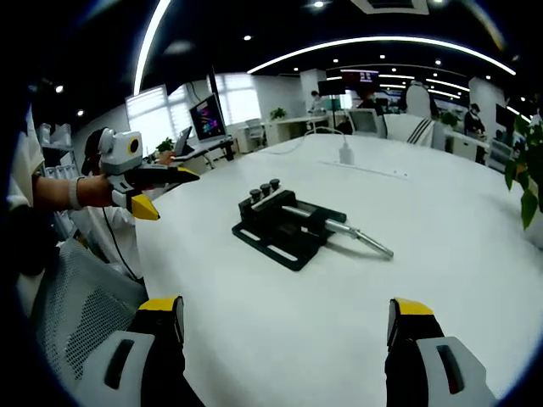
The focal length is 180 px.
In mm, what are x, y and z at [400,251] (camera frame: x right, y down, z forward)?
(163, 49, 204)

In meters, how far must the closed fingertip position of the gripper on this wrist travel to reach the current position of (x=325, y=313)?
0.065

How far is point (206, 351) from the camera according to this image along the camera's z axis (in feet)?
0.437

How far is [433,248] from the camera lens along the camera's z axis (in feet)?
0.617

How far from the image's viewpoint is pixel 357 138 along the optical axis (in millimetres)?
886

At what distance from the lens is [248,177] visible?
0.549m

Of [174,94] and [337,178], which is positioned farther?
[174,94]

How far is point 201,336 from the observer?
14.9cm

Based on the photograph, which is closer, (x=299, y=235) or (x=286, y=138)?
(x=299, y=235)

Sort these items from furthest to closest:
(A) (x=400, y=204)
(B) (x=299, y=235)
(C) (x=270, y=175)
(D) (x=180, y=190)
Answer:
(D) (x=180, y=190), (C) (x=270, y=175), (A) (x=400, y=204), (B) (x=299, y=235)

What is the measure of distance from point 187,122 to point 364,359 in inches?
189.06

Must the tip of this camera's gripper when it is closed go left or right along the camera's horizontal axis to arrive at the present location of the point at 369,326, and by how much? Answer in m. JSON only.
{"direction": "right", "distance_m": 0.082}

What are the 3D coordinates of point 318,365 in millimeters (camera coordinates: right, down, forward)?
(33, 131, 114)

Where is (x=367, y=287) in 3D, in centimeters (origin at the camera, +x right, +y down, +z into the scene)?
(9.7, 8.1, 17.3)

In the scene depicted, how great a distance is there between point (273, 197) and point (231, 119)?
15.361ft

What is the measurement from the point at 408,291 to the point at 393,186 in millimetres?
285

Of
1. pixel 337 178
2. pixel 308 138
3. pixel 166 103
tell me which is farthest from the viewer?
pixel 166 103

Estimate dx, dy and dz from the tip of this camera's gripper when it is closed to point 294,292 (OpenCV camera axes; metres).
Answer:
(0.012, 0.024, 0.064)

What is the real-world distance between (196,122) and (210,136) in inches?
6.33

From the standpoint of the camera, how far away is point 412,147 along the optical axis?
2.217ft

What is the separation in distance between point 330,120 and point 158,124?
13.303ft

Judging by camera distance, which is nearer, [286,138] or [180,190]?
[180,190]

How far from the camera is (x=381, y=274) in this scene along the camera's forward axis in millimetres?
184

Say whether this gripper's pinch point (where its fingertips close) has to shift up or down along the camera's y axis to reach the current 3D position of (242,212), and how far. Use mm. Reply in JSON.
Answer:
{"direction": "up", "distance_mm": 68}

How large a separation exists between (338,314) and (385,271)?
0.267ft

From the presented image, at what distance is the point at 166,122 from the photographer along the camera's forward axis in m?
3.182

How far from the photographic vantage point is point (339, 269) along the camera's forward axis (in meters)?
0.205
